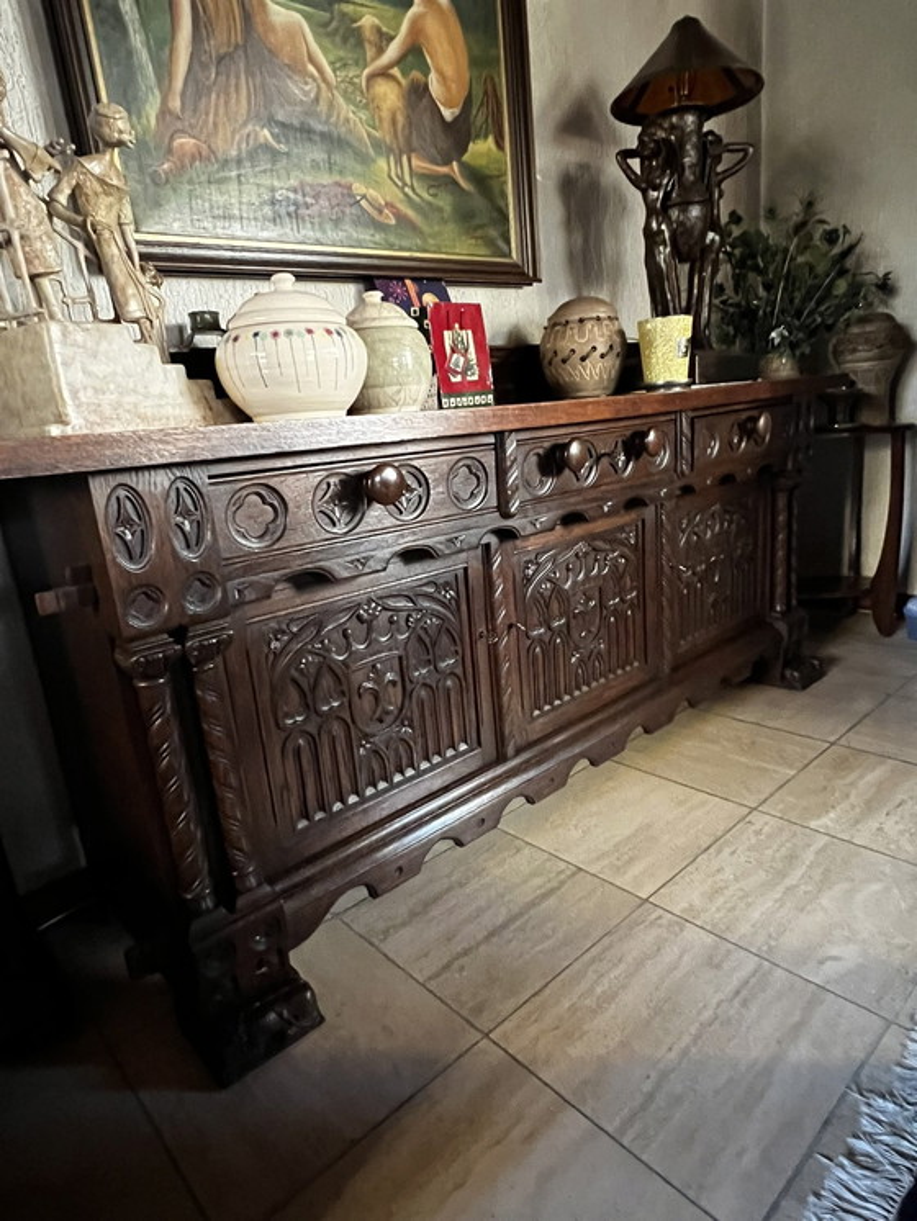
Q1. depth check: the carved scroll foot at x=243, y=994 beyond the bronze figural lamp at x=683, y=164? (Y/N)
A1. N.

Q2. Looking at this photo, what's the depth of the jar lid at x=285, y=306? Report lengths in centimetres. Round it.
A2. ~99 centimetres.

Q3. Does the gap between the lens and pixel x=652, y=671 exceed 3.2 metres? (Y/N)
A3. N.

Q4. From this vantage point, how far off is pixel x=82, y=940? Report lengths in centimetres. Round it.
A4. ~126 centimetres.

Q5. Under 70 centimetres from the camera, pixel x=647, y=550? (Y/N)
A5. N.

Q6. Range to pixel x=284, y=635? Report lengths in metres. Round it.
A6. ~1.04 metres.

